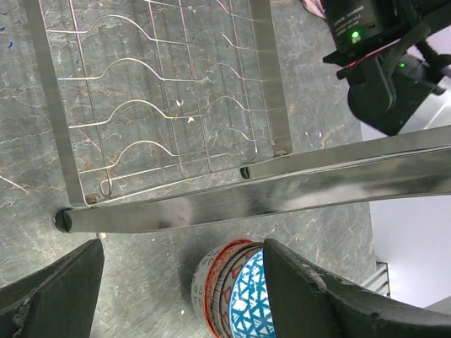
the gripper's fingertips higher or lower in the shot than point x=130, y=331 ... higher
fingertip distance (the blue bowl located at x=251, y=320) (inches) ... 8
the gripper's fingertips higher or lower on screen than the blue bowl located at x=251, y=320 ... higher
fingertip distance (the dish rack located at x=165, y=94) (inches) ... 11
